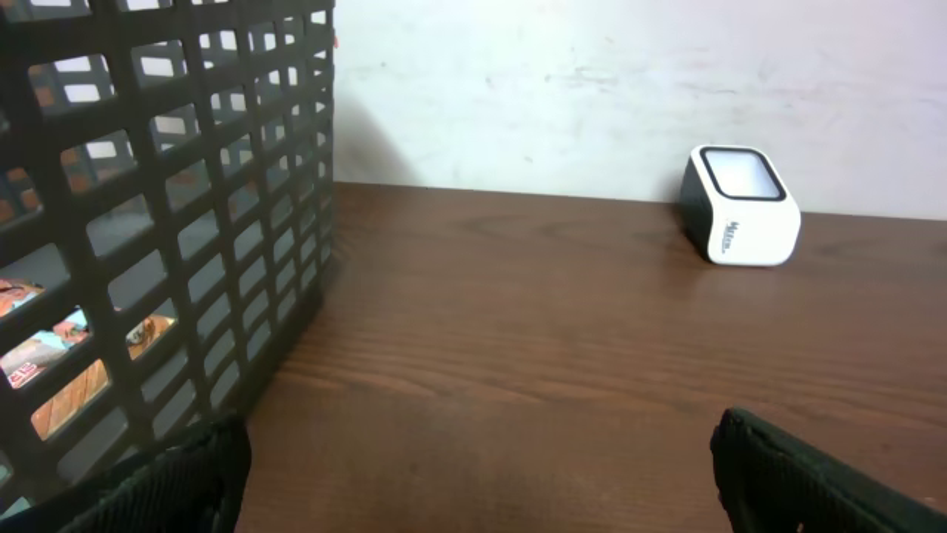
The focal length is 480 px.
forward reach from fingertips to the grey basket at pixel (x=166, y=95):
10 centimetres.
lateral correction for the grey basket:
Left by 11 centimetres.
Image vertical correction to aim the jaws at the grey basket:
Up.
